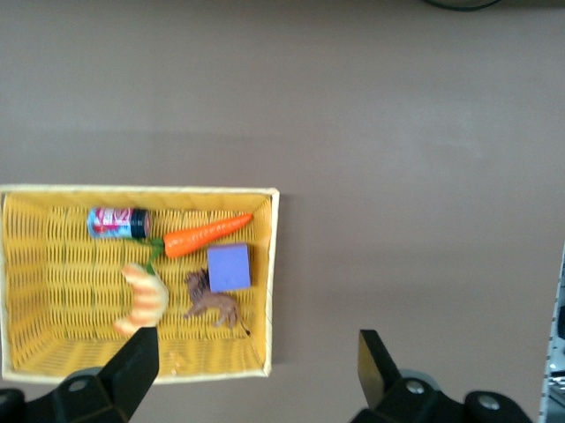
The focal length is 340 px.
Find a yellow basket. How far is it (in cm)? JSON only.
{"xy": [65, 291], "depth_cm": 53.8}
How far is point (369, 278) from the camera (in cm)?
59.9
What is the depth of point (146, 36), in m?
0.524
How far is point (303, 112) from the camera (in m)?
0.562
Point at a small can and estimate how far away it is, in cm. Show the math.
Pixel: (107, 222)
Edge pixels: (118, 209), (118, 237)
Size in the image = 237 - 209 = 28 px
Actual size ≈ 4.1 cm
Depth = focal length × actual size / size in the image = 340 × 4.1 / 28 = 49.8 cm
